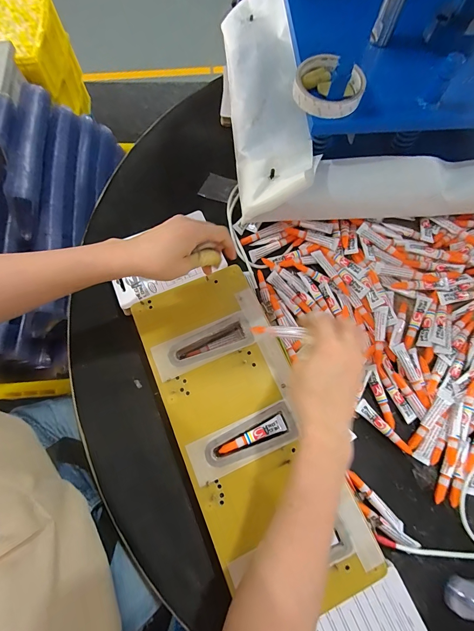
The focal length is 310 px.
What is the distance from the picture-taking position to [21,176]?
18.44 inches

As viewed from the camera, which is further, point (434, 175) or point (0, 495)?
point (434, 175)

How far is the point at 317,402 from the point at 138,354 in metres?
0.271

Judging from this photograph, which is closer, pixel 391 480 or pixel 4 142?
pixel 391 480

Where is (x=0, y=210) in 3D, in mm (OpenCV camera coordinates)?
(-408, -182, 532)

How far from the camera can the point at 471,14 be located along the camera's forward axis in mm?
415

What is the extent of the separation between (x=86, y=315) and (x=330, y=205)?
1.336 feet

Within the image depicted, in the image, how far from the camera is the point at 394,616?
1.128ft

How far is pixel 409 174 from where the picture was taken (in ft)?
1.503

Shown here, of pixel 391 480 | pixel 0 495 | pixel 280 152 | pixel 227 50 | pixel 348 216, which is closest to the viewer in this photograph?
pixel 0 495

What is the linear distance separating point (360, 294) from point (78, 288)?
0.379 m

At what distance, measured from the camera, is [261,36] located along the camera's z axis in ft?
1.764

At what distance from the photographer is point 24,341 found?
0.514 m

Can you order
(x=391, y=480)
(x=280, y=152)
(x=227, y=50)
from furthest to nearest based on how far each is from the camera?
(x=227, y=50), (x=280, y=152), (x=391, y=480)

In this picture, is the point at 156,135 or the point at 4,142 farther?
the point at 156,135

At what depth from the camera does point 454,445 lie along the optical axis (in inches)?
15.88

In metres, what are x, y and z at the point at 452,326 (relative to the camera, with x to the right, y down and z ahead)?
(0.318, 0.016, 0.456)

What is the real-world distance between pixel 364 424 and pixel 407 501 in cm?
10.6

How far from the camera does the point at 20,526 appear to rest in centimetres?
21.7

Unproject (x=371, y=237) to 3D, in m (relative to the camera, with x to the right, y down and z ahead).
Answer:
(0.215, -0.125, 0.493)

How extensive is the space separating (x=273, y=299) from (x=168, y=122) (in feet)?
1.340

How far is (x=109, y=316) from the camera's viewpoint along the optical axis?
1.517 ft

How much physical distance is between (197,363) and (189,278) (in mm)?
129
